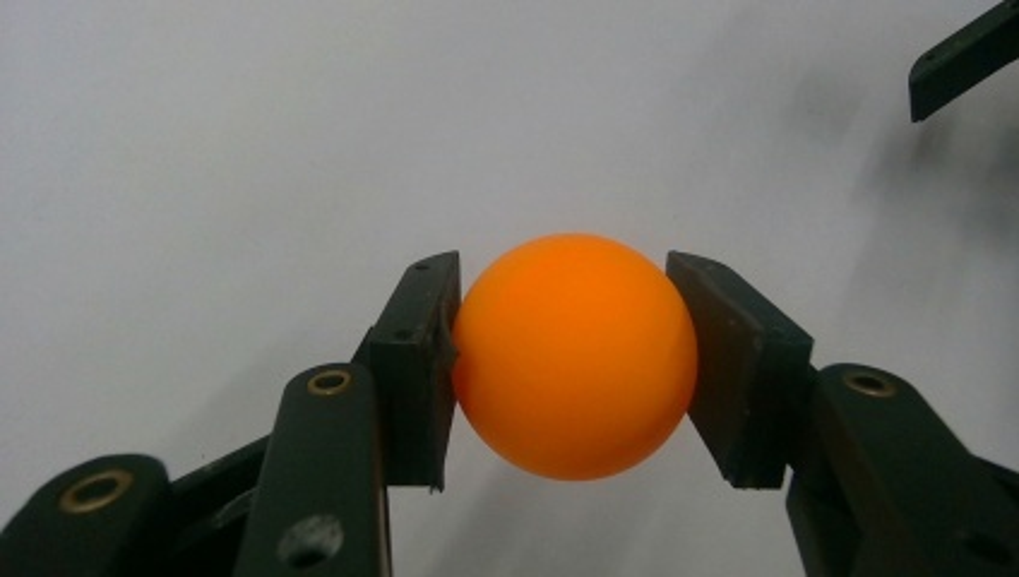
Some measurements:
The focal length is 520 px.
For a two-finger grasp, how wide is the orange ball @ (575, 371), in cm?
about 3.9 centimetres

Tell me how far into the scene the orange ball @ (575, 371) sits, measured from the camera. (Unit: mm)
about 78 millimetres

